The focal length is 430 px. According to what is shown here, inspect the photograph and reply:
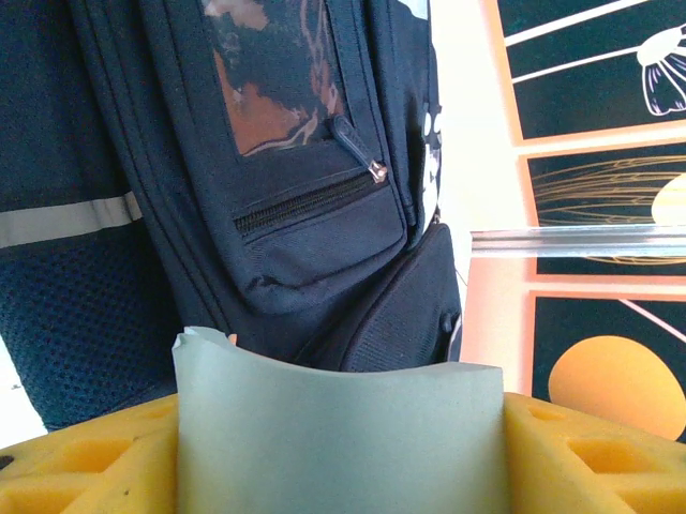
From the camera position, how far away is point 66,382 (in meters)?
0.146

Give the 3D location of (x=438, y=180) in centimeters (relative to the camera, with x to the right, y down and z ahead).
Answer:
(7.6, -6.2, 33.0)

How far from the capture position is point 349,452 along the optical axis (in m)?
0.066

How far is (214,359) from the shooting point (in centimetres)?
7.4

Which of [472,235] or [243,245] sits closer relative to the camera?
[243,245]

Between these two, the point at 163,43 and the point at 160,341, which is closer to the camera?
the point at 163,43

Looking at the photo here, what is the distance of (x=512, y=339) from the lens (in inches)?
29.37

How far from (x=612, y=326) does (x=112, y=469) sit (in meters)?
0.793

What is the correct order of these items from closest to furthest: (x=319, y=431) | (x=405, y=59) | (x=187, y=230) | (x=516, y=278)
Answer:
(x=319, y=431) → (x=187, y=230) → (x=405, y=59) → (x=516, y=278)

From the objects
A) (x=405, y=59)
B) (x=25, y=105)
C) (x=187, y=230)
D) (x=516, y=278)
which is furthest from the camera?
(x=516, y=278)

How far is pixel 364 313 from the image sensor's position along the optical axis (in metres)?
0.208

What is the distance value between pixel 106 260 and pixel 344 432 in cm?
11.9

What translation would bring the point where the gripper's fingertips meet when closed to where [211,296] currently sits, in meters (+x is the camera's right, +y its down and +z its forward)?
(-0.050, -0.021, 0.065)

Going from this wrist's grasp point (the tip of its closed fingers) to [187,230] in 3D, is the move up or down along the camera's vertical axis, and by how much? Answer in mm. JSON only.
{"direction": "up", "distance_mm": 44}

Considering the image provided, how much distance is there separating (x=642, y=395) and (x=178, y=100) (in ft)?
2.482

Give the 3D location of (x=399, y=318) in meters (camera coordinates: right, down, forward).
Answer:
(0.035, 0.035, 0.252)

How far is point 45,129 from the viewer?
0.412 feet

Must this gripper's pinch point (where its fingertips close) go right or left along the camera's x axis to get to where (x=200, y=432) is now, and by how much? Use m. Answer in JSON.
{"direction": "left", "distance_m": 0.026}

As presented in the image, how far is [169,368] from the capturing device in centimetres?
17.3

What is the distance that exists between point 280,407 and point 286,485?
1.2 cm

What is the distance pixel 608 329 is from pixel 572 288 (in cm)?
8.6

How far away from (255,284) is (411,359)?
5.57 inches

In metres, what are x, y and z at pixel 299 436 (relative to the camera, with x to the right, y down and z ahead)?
(-0.007, 0.028, 0.067)

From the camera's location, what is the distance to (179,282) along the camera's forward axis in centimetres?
15.4

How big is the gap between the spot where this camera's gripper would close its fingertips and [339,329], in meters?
0.110

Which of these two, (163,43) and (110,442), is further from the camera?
(163,43)

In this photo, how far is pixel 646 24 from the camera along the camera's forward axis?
15.44 inches
